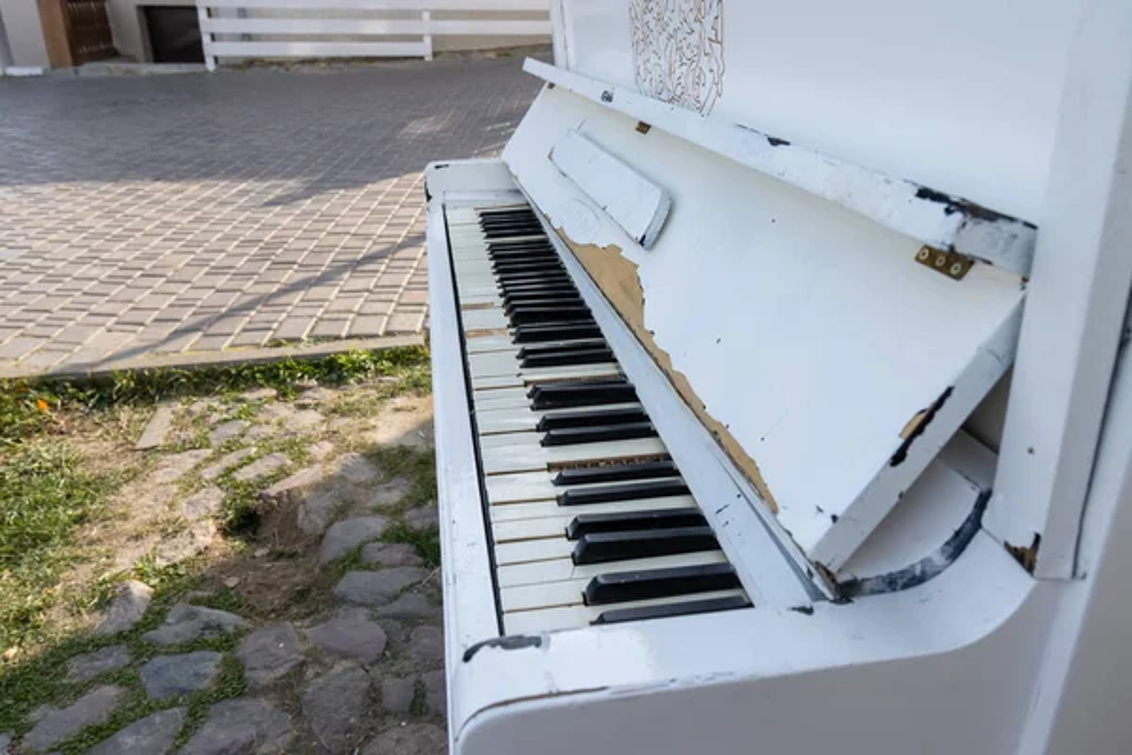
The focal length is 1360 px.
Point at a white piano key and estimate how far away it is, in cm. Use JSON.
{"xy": [589, 612], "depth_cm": 90.9}
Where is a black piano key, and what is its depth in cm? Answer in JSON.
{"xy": [659, 584], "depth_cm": 91.3}
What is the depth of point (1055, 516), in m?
0.755
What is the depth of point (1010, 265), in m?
0.768
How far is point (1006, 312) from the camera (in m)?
0.778
